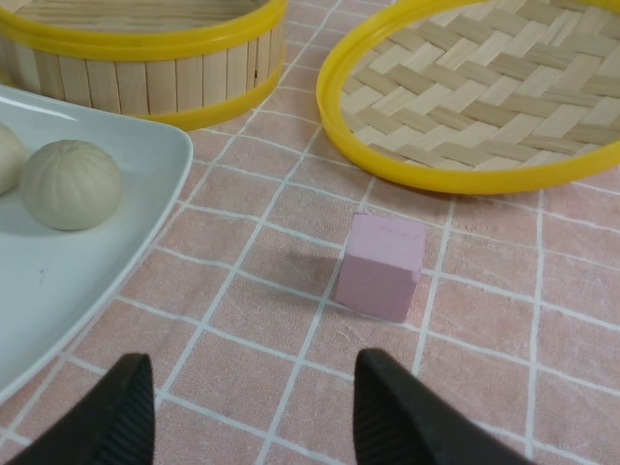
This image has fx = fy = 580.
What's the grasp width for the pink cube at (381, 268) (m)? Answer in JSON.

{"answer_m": 0.034}

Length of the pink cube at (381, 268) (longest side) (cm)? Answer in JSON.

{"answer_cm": 4.8}

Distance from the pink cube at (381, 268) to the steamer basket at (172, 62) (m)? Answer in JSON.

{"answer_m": 0.194}

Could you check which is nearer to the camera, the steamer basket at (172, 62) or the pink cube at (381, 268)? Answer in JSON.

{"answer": "pink cube"}

